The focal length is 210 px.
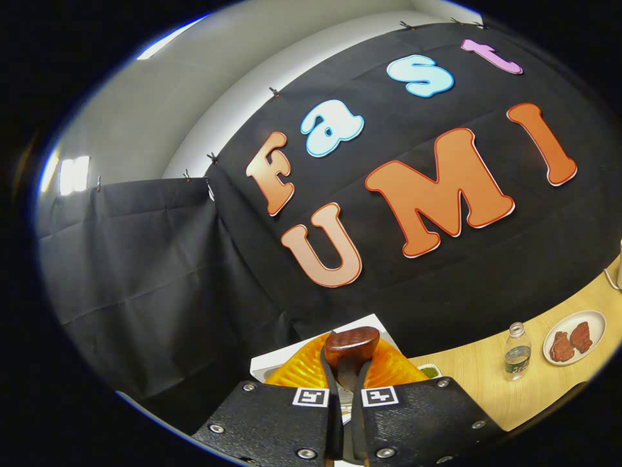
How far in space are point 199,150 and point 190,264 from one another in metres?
0.863

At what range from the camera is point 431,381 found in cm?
5.3

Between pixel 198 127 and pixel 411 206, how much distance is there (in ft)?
4.820

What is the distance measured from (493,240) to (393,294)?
1.210 ft

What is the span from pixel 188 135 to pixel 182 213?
2.828ft

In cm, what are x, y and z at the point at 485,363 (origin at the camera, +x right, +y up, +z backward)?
(44.0, -39.8, -29.3)

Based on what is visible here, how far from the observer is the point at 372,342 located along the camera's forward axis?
8.8cm

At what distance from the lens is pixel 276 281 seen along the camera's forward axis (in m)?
0.902

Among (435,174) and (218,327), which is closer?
(435,174)

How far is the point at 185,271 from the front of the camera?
740 mm

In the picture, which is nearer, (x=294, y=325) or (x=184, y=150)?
(x=294, y=325)

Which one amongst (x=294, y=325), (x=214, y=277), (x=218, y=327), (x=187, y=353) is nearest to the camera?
(x=187, y=353)

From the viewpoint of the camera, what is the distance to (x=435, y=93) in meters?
0.403

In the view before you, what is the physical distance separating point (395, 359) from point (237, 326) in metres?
0.834

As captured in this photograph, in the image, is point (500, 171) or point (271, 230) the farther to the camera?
point (271, 230)

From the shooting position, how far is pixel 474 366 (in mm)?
313

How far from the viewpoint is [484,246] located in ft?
1.387

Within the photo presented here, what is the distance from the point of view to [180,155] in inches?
50.10

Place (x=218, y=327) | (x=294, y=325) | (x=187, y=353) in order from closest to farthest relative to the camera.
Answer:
(x=187, y=353), (x=218, y=327), (x=294, y=325)

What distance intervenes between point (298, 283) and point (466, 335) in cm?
69.0

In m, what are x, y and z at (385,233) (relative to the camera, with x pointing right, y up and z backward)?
(0.217, -0.001, -0.586)

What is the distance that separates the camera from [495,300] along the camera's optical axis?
41.1 centimetres

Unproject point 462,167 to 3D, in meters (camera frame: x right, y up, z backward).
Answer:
(0.394, 0.206, -0.420)
